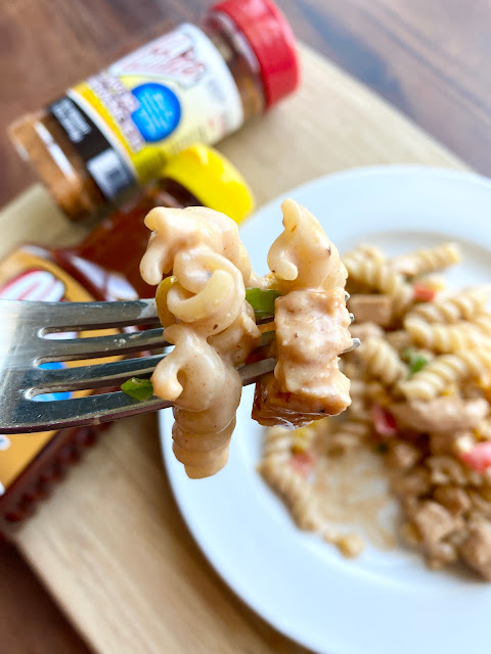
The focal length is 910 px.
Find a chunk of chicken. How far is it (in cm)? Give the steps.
Location: (371, 309)
Edges: (348, 304), (391, 313)
Apparent span = √((391 - 348)² + (313 - 304)²) = 44 px
Actual span ≈ 2.1 cm
Distance from the camera = focal length · actual span / apparent span = 910 · 2.1 / 44 = 43.4 cm
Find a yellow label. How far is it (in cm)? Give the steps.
Location: (159, 103)
Edges: (87, 162), (224, 62)
Apparent span = √((224 - 87)² + (162 - 62)²) = 170 px
Actual span ≈ 8.2 cm
Distance from the camera = focal length · actual span / apparent span = 910 · 8.2 / 170 = 43.9 cm
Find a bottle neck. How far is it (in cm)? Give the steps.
Location: (122, 245)
Edges: (85, 286), (178, 183)
Apparent span = √((178 - 85)² + (286 - 183)²) = 139 px
Actual span ≈ 6.5 cm
Distance from the camera = focal length · actual span / apparent span = 910 · 6.5 / 139 = 42.6 cm
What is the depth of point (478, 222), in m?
0.460
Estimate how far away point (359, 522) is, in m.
0.435
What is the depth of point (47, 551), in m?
0.430
